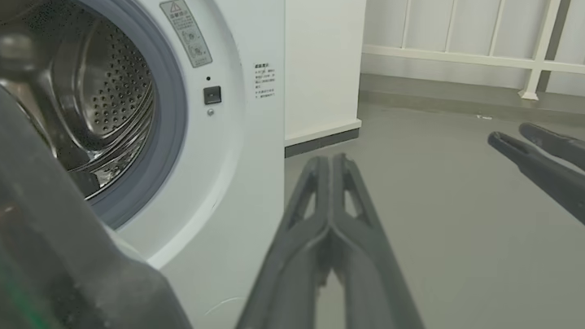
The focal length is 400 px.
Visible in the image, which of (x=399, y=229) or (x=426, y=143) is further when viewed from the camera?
(x=426, y=143)

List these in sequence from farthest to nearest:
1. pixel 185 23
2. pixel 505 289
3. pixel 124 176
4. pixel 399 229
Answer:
pixel 399 229
pixel 505 289
pixel 124 176
pixel 185 23

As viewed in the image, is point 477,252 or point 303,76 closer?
point 477,252

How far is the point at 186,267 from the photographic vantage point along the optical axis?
59.1 centimetres

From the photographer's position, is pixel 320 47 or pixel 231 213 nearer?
pixel 231 213

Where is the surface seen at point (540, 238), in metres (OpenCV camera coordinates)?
(0.632, 0.191, 0.963)

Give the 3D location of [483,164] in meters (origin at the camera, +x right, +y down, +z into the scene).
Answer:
(0.638, 0.001, 1.278)

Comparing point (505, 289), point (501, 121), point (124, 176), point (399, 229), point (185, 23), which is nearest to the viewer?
point (185, 23)

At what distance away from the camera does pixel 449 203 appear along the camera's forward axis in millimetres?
1094

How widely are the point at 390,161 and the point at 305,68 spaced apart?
40.7 cm

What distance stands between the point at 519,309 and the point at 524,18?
3.855ft

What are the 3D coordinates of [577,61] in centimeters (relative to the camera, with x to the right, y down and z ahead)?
(115.9, -41.8, 148.0)

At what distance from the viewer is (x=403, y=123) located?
152.9 cm

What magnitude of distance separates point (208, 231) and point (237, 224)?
43mm

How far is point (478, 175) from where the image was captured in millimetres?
1215

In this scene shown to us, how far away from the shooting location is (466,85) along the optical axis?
1.737 m

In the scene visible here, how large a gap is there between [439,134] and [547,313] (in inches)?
31.41

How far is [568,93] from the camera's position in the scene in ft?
5.196

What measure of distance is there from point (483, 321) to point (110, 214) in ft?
2.269

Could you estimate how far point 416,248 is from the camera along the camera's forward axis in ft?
3.081

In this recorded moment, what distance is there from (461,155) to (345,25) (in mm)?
590

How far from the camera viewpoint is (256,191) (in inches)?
23.17

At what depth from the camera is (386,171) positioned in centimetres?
124.3
